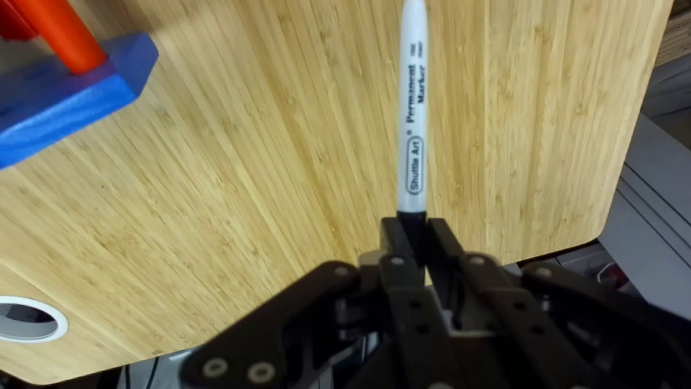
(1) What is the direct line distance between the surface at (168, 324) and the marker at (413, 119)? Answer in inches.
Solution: Roughly 17.8 inches
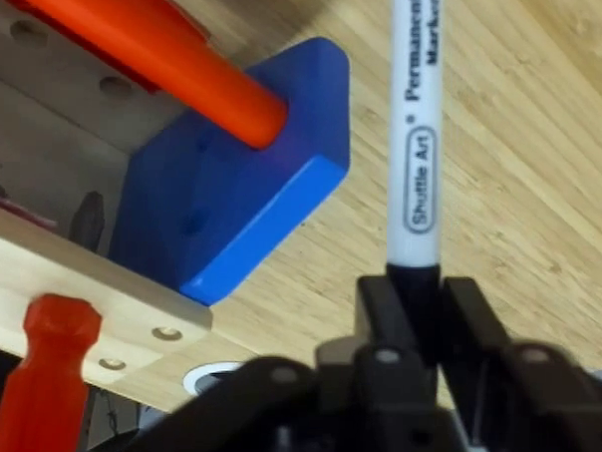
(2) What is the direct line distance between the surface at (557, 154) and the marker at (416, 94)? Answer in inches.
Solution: Roughly 8.4 inches
